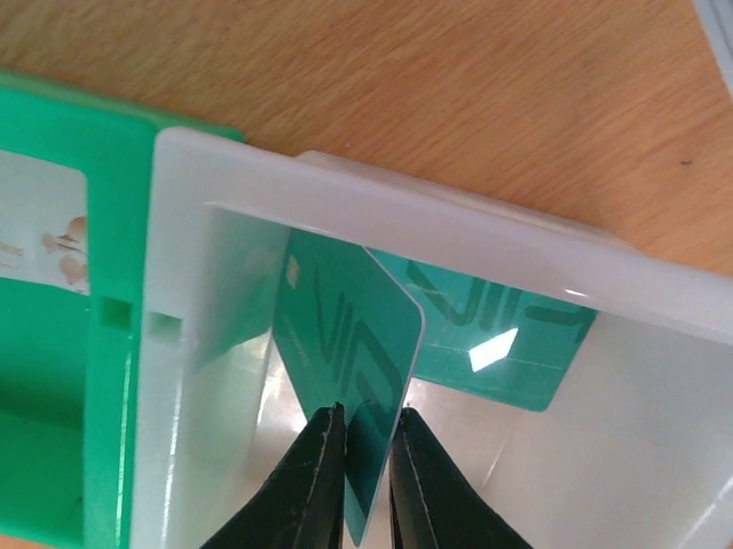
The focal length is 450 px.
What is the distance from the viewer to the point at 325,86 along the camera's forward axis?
0.14m

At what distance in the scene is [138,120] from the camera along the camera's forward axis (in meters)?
0.07

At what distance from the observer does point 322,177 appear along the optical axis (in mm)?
69

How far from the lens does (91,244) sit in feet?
0.25

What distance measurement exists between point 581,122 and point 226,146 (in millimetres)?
111

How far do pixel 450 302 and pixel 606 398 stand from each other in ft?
0.16

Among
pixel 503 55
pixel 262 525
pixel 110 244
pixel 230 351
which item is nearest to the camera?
pixel 262 525

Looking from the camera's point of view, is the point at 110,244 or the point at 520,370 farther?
the point at 520,370

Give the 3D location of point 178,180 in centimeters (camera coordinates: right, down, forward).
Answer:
(-2.9, -1.4, 7.0)

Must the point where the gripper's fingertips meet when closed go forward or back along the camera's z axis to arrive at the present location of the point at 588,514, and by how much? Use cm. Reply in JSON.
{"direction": "forward", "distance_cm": 1.9}

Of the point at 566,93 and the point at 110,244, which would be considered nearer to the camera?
the point at 110,244

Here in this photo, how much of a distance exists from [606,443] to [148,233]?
117 millimetres

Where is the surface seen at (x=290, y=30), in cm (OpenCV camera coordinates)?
(-2.2, -7.2, 13.3)

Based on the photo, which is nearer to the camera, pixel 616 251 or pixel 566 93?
pixel 616 251

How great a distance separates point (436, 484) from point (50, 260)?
140mm

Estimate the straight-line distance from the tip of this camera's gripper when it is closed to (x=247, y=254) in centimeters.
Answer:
4.6

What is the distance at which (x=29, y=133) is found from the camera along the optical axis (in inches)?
2.80

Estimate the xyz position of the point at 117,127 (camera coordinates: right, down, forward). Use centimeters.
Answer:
(-3.8, -2.2, 7.0)

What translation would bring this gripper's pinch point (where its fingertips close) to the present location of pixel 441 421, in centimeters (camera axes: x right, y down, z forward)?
(3.0, 2.5, 8.1)

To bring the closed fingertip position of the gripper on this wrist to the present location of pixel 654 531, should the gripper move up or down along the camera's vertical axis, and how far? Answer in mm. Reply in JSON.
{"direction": "down", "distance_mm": 20}

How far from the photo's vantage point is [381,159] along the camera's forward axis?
5.66 inches

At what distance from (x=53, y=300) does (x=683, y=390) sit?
0.20 metres

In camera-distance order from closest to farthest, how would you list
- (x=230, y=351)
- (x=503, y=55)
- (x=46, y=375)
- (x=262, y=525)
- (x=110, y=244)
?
(x=262, y=525), (x=110, y=244), (x=230, y=351), (x=503, y=55), (x=46, y=375)

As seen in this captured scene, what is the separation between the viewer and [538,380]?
145mm

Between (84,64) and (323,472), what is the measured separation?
147 mm

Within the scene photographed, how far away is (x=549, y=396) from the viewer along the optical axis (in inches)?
5.77

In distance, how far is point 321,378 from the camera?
0.375ft
